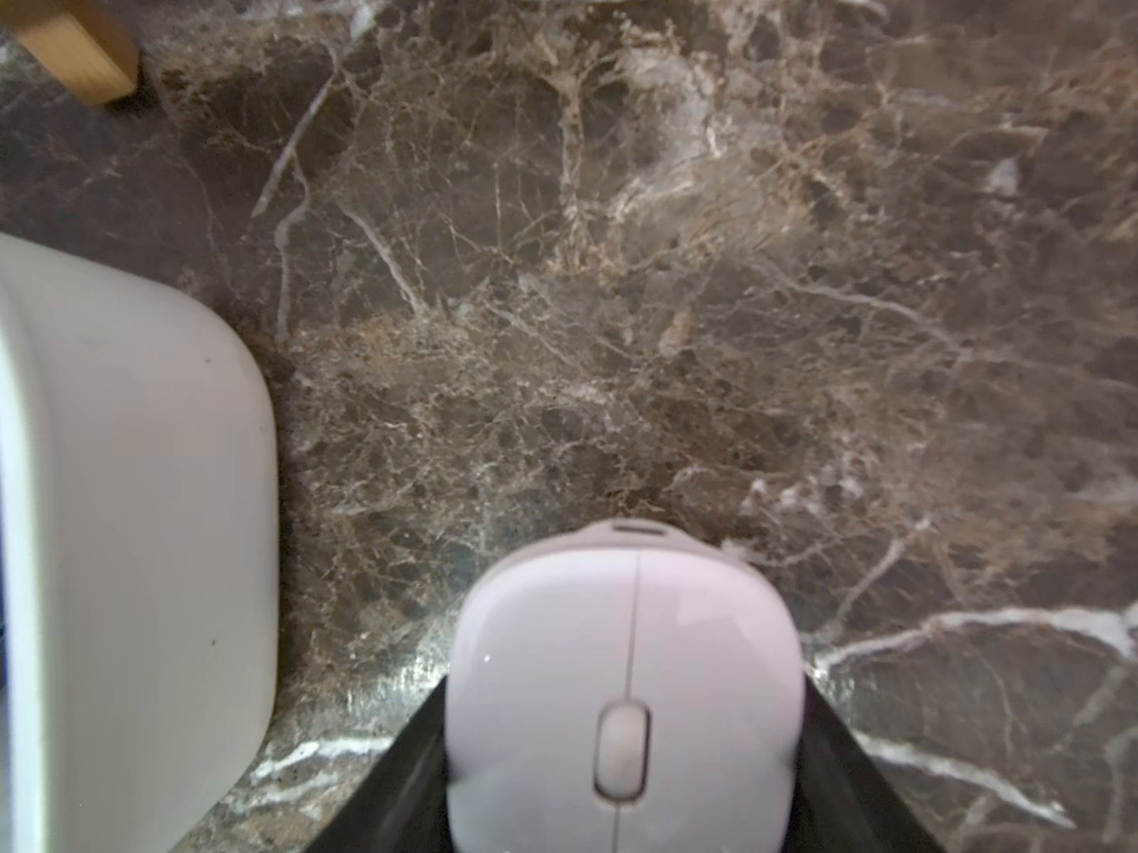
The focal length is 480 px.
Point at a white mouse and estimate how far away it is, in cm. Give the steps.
Position in the image: (625, 697)
Opposite edges: (447, 687), (804, 687)
Size in the image = 804 - 447 = 357 px
True size ≈ 5.5 cm
Depth = focal length · true size / size in the image = 480 · 5.5 / 357 = 7.4 cm
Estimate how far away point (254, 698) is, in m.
0.13
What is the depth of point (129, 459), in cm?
9.0
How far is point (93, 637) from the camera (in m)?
0.08
